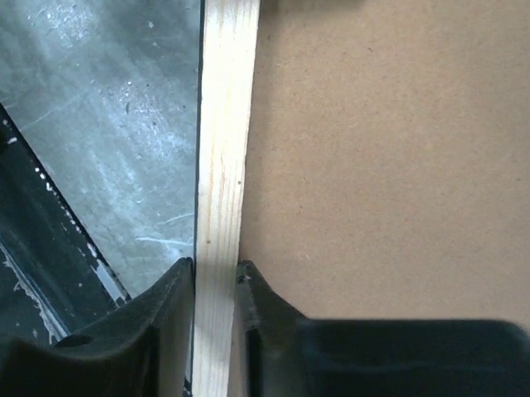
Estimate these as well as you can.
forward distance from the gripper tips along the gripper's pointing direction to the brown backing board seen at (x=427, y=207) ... 4.4 centimeters
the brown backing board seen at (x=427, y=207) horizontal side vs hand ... Right
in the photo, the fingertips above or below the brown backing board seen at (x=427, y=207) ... Below
